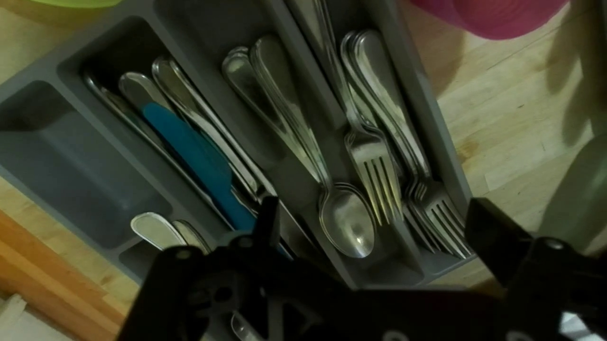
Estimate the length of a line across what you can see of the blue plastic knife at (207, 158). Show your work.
Real size ≈ 2.3 cm
Edge pixels: (192, 172), (217, 151)
Size in pixels = sqrt((217 - 192)^2 + (172 - 151)^2) = 33 px
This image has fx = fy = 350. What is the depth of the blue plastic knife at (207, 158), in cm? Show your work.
Distance = focal length * real size / size in pixels = 350 * 2.3 / 33 = 24.4 cm
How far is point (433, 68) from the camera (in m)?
0.271
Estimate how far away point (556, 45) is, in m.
0.278
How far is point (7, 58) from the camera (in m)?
0.220
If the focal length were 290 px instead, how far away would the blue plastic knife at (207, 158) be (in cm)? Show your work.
Distance = focal length * real size / size in pixels = 290 * 2.3 / 33 = 20.2 cm
